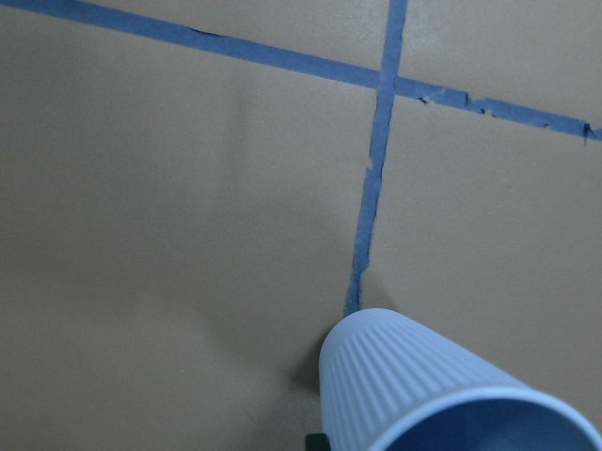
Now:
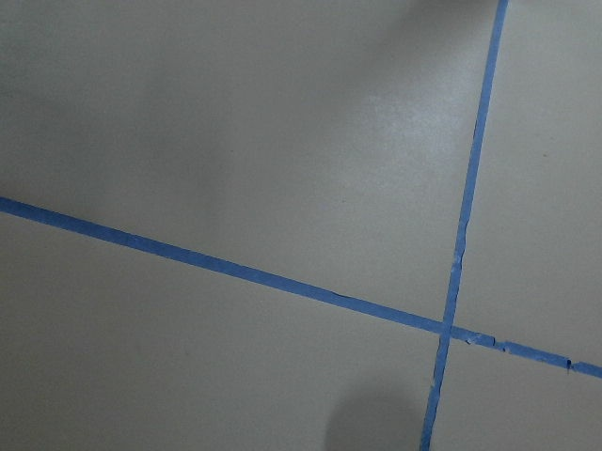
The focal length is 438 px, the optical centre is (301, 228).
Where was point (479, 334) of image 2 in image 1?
[441, 89]
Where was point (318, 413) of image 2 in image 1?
[184, 215]
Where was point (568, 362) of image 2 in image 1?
[586, 127]
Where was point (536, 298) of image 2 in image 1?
[533, 32]
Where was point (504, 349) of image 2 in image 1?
[483, 111]
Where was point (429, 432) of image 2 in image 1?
[368, 236]
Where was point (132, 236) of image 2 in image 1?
out of view
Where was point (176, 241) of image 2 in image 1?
out of view
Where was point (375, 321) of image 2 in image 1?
[268, 73]
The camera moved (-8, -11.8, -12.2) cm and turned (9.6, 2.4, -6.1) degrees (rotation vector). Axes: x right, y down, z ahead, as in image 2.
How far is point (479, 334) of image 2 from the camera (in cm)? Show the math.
In image 1: (441, 89)
Lens distortion: small
With the camera's turn undone = (441, 89) rotated by (-9.6, -2.4, 6.1) degrees = (426, 181)
Parallax in y = 181 - 334 = -153 px
Pixels from centre = 181 - 228 = -47 px
Depth = (focal length * move down - pixels from centre * move ahead) / parallax = (438 * (-11.8) - (-47) * (-12.2)) / (-153) = (-5168.4 - 573.4) / (-153) = -5741.8 / (-153) = 37.5 cm
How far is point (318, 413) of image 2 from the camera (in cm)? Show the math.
In image 1: (184, 215)
Lens distortion: small
With the camera's turn undone = (184, 215) rotated by (-9.6, -2.4, 6.1) degrees = (161, 275)
Parallax in x = 161 - 318 = -157 px
Pixels from centre = 161 - 301 = -140 px
Depth = (focal length * move right - pixels from centre * move ahead) / parallax = (438 * (-8) - (-140) * (-12.2)) / (-157) = (-3504 - 1708) / (-157) = -5212 / (-157) = 33.2 cm
